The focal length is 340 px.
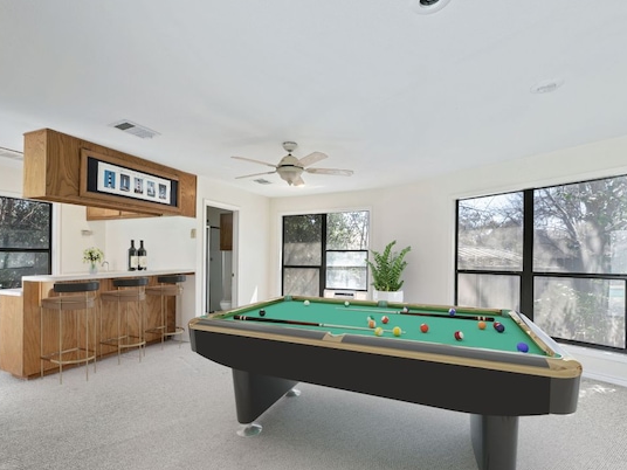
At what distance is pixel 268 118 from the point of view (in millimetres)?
2897

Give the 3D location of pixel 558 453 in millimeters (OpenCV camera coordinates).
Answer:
(1599, 1421, 2227)

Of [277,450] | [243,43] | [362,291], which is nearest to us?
[243,43]

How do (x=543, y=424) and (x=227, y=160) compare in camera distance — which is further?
(x=227, y=160)

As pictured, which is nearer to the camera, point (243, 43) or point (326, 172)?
point (243, 43)

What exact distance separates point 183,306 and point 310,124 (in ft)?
11.6

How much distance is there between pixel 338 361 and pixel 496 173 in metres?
3.66

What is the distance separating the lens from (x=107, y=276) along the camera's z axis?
4087 millimetres

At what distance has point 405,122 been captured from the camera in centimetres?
297

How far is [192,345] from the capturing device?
2349mm

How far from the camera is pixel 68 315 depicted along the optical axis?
12.4 ft

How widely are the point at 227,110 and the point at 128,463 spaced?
253cm

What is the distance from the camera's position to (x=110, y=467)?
80.9 inches

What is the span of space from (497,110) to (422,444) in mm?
2562

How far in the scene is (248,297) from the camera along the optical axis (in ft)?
20.2

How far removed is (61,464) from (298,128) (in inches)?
116

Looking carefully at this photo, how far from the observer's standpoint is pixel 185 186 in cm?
479

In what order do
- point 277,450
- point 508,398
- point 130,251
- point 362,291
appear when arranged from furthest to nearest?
point 362,291 → point 130,251 → point 277,450 → point 508,398

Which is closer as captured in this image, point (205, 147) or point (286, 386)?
point (286, 386)

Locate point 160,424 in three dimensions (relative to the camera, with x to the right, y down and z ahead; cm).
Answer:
(-113, 141, 255)

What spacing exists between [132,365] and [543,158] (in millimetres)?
5284

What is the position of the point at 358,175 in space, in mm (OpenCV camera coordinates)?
(658, -863, 4928)

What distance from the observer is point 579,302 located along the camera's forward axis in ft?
12.3
